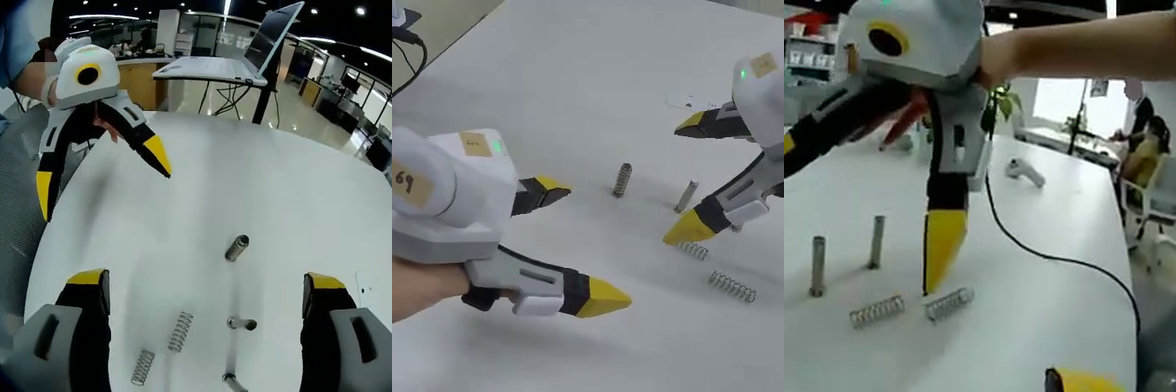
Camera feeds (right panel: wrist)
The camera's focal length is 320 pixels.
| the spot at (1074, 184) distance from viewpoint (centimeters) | 108.2 |
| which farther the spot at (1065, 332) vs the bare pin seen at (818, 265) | spot at (1065, 332) |
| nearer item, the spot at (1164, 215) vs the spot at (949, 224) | spot at (949, 224) |
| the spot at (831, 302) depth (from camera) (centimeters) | 25.5 |
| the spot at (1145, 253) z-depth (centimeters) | 284.8 |
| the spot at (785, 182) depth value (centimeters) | 50.4 |
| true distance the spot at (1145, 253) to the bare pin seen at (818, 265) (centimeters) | 319.6 |
